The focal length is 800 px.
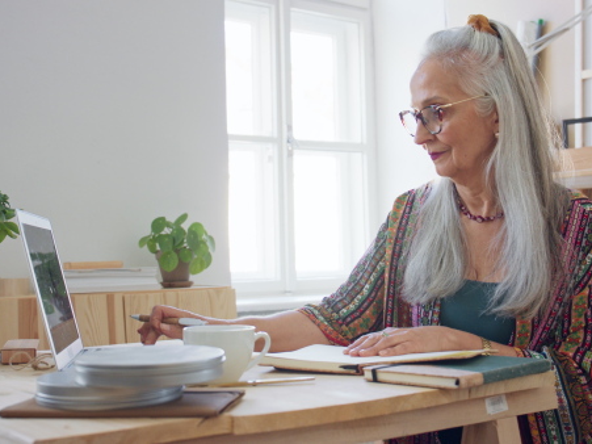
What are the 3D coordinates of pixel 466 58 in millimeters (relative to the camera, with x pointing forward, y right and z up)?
(1692, 364, 349)

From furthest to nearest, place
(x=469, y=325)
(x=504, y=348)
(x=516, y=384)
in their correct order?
(x=469, y=325) → (x=504, y=348) → (x=516, y=384)

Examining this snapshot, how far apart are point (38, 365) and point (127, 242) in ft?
5.47

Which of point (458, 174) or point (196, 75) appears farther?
point (196, 75)

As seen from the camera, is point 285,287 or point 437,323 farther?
point 285,287

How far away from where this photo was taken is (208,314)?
2.78m

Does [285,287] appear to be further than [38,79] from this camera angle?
Yes

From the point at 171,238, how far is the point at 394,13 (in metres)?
2.12

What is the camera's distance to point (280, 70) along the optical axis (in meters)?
4.09

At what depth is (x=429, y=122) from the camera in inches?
65.5

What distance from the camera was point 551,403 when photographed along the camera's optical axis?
3.66 feet

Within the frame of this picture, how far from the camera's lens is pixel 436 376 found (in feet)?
3.21

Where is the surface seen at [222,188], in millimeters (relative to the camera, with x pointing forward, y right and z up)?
(3233, -297, 135)

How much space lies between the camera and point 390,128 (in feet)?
14.2

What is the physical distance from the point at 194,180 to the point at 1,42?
860 millimetres

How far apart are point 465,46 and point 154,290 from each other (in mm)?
1451

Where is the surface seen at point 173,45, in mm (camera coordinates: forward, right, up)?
(3163, -482, 698)

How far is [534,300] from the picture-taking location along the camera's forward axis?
153cm

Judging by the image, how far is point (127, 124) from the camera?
304 centimetres

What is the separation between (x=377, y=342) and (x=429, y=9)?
10.3 feet

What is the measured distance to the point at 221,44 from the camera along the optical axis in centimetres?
327

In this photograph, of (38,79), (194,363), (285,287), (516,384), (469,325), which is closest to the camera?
(194,363)

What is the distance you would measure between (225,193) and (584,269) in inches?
76.0
